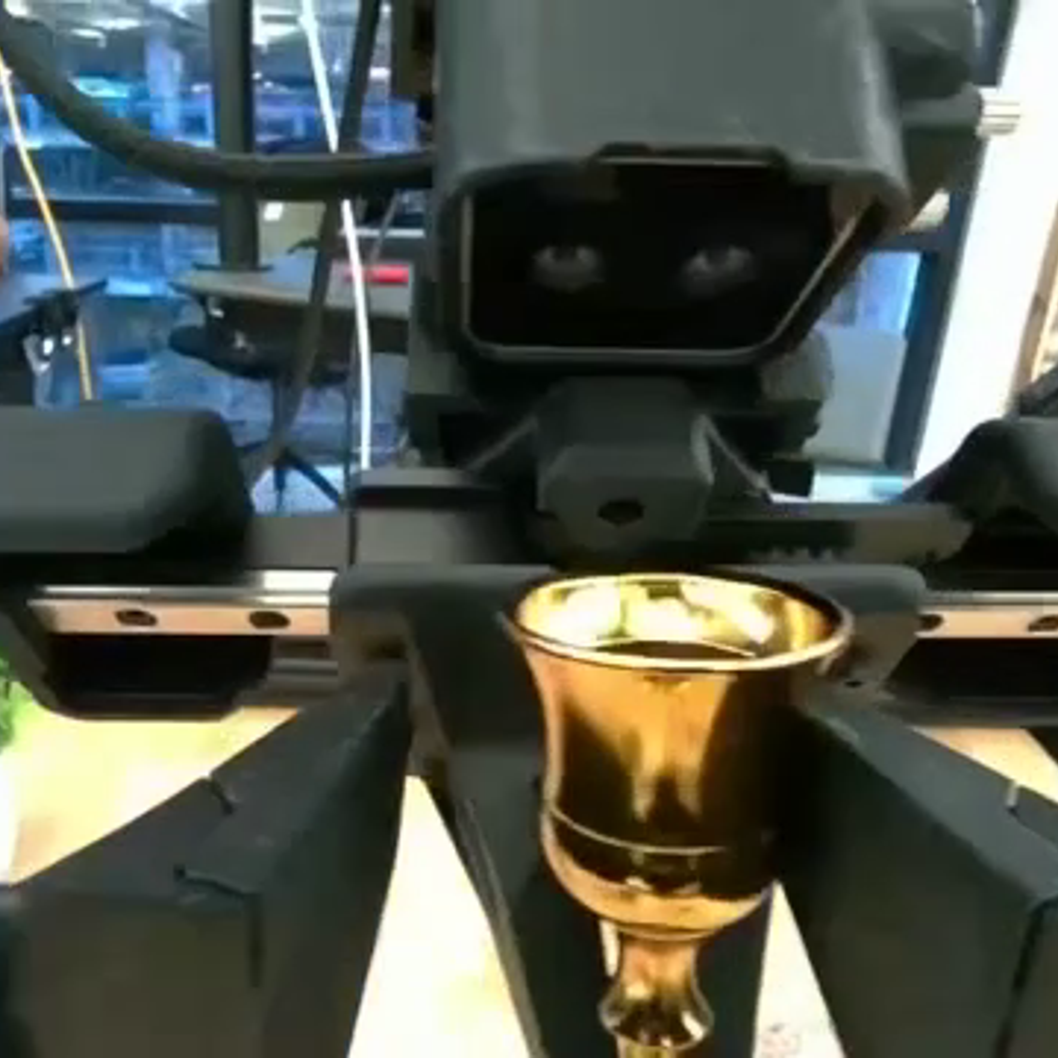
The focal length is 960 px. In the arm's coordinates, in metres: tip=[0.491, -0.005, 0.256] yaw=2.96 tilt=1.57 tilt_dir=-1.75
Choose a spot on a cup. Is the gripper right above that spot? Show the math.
Cup: at (671, 733)
Spot straight below the gripper: (575, 705)
Offset right in the image ≈ 0.007 m
Offset up in the image ≈ -0.017 m
Image right, in the arm's axes = (cos(yaw), sin(yaw)) = (cos(2.96), sin(2.96)) = (-0.984, 0.181)
Image up, in the arm's axes = (-sin(yaw), cos(yaw)) = (-0.181, -0.984)
Move = offset right * image right + offset up * image up = 0.007 * (-0.984, 0.181) + (-0.017) * (-0.181, -0.984) = (-0.004, 0.018) m
Goal = tip + move = (0.491, -0.005) + (-0.004, 0.018) = (0.487, 0.013) m
Length of the move = sqrt((-0.004)^2 + 0.018^2) = 0.018 m
Lined up (within 0.02 m)? 0.018 < 0.02, so yes
